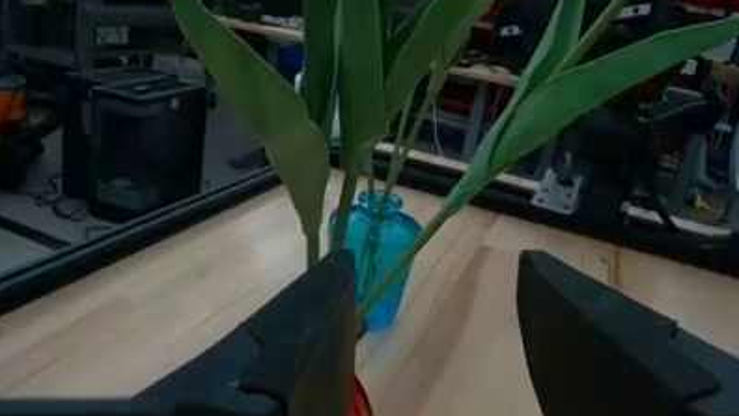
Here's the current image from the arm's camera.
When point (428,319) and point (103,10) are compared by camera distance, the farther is point (103,10).
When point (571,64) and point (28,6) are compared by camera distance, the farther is point (28,6).
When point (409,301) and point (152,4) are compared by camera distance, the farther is point (152,4).
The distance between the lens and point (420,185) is 79 cm.
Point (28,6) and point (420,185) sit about 358 cm from each other.
